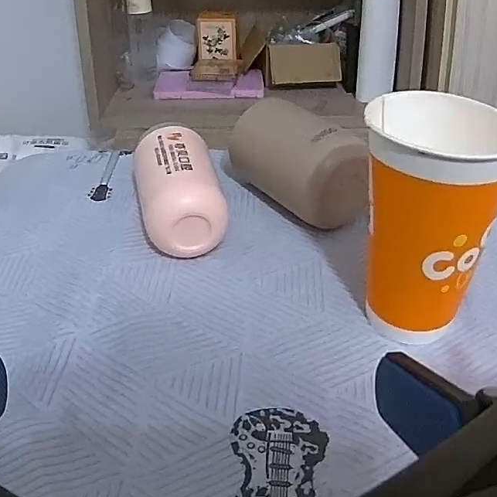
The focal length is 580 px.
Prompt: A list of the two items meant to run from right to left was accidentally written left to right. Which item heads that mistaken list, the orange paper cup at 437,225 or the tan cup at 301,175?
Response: the tan cup

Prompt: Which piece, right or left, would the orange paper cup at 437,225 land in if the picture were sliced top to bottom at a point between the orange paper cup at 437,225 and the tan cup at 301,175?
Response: right

